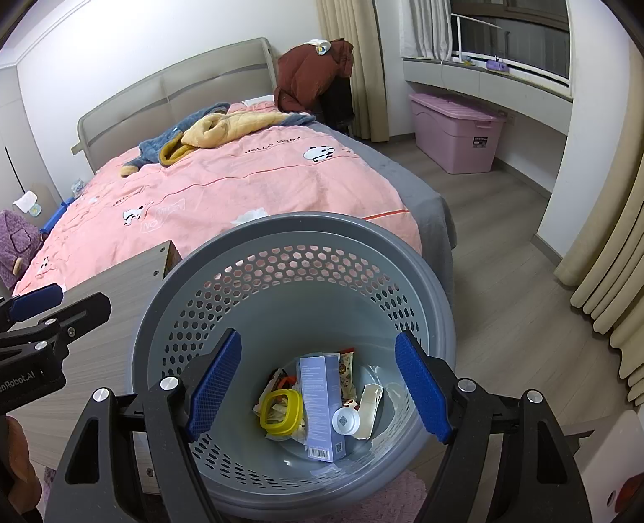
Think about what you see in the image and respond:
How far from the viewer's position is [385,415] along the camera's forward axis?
0.30 m

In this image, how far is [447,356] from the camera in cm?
13.1

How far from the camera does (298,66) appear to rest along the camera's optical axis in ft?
3.77

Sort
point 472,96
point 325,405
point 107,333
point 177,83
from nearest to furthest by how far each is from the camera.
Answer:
point 107,333 → point 325,405 → point 472,96 → point 177,83

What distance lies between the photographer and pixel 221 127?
0.89 metres

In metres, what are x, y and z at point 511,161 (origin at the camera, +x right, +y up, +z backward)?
(1.412, 0.749, -1.422)

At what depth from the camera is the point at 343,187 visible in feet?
1.67

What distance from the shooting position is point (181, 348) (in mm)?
229

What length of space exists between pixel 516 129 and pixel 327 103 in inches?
52.32

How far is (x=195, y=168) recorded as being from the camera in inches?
23.53

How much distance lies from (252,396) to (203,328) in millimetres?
157

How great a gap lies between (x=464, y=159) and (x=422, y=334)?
5.548 feet

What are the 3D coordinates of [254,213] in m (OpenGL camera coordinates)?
(-0.126, 0.090, -0.465)

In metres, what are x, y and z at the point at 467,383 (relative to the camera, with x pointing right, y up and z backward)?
(0.051, -0.042, -0.072)

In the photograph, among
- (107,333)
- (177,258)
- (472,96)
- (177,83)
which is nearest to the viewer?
(107,333)

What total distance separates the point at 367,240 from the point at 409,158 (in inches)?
70.27

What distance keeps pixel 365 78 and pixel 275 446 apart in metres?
2.09

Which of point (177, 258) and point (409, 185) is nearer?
point (177, 258)

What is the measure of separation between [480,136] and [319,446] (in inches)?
70.14

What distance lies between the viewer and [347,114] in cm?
138.7

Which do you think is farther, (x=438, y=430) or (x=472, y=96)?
(x=472, y=96)

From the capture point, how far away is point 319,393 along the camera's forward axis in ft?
0.98

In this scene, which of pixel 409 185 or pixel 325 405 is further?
pixel 409 185
